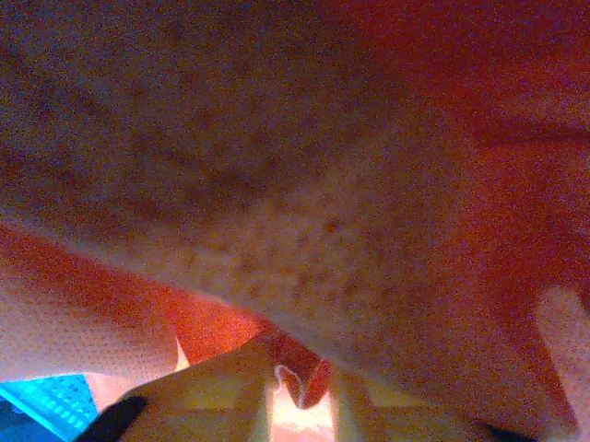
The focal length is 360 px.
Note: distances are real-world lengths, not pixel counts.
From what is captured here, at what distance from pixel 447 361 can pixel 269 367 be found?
0.118 feet

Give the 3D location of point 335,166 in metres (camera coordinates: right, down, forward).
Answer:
(0.007, -0.011, 0.070)

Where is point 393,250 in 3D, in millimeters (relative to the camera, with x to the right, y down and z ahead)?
(20, 5, 75)

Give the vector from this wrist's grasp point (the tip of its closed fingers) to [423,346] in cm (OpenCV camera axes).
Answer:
(2.5, -1.0, -2.0)

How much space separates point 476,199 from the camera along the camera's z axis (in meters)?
0.07

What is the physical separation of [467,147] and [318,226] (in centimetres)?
3.1

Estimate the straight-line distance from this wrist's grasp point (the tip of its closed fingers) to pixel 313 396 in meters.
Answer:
0.01

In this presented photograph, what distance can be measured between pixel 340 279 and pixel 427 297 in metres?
0.02

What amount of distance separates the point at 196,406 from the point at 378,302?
0.04m

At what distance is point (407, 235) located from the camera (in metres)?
0.07

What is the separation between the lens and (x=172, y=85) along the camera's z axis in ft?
0.21

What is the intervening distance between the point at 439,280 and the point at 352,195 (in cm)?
2.6

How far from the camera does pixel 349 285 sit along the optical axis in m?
0.08

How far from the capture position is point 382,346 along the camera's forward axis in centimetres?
7.5

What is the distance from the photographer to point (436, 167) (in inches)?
2.63

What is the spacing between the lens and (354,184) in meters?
0.07

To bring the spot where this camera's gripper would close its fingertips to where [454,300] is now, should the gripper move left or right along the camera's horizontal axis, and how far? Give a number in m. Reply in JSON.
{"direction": "right", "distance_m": 0.032}

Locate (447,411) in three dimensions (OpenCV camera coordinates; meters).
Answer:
(0.025, 0.030, 0.058)

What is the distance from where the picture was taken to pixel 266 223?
75mm

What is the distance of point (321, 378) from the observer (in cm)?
9.8
